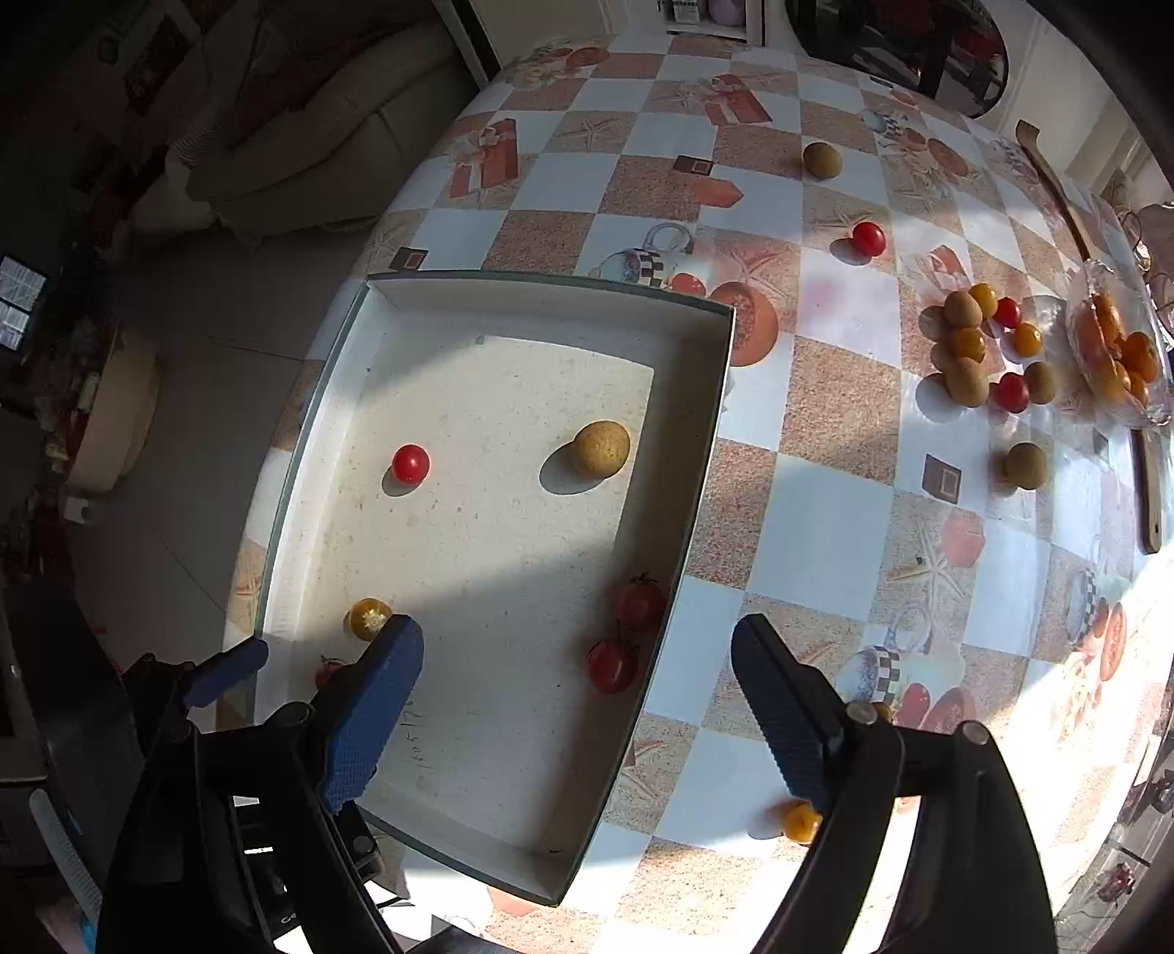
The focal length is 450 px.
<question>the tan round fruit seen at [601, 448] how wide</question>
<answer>25 millimetres.</answer>
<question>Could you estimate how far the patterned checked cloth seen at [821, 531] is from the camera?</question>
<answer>188 millimetres.</answer>
